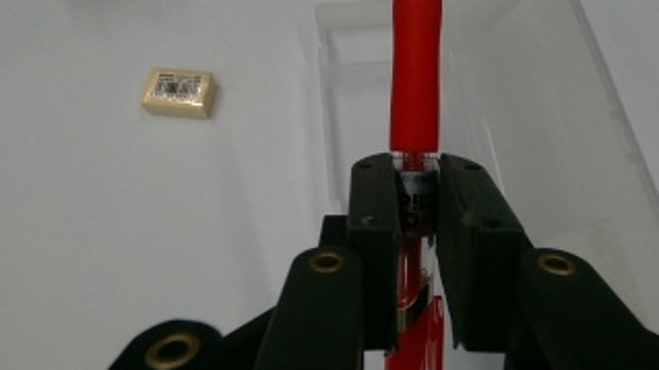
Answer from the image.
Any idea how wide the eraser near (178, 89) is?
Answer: 2.3 centimetres
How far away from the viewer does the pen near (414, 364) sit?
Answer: 8.9 centimetres
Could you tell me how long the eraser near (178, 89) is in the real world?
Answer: 3.4 centimetres
